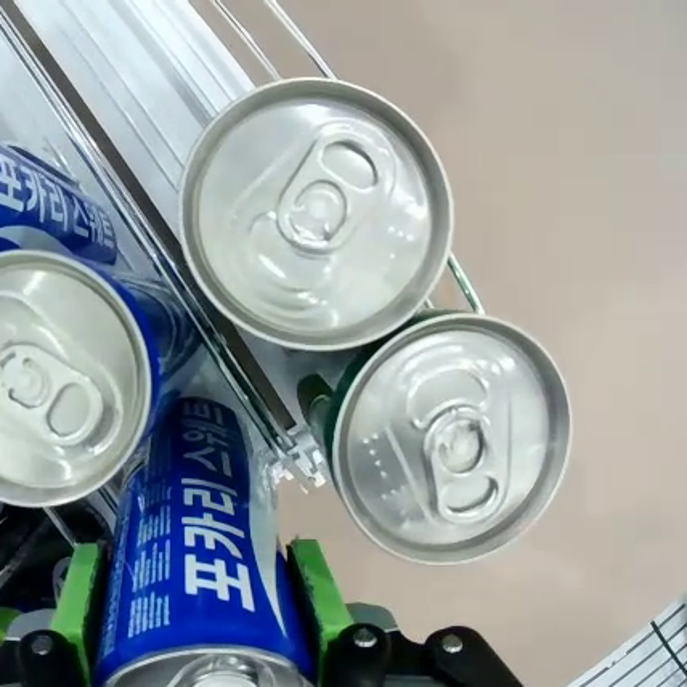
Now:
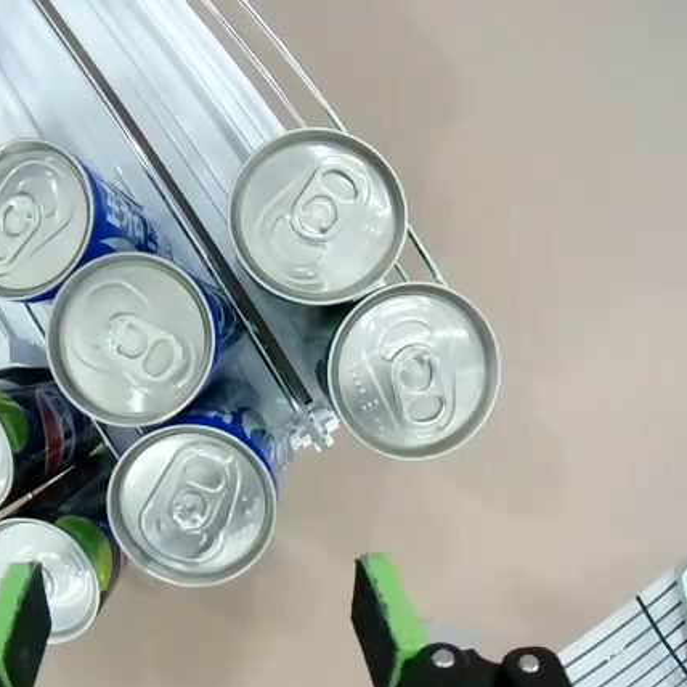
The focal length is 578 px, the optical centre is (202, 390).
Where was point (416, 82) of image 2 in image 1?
[419, 36]
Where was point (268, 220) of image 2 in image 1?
[243, 218]
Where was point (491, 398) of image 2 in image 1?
[557, 475]
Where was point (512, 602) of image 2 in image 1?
[522, 637]
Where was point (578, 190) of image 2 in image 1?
[607, 168]
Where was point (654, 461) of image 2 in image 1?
[679, 477]
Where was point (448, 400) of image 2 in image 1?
[501, 481]
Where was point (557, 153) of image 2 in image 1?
[583, 124]
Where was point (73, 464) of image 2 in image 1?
[3, 522]
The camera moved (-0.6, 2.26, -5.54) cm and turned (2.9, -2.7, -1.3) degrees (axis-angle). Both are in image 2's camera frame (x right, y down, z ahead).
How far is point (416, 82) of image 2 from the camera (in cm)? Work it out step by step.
Match in image 1: (419, 36)
Lens distortion: too large to triangulate
Depth by eye ≈ 27.5 cm
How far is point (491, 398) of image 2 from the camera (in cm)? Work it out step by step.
Match in image 1: (557, 475)
Lens distortion: too large to triangulate
Depth by eye ≈ 15.9 cm
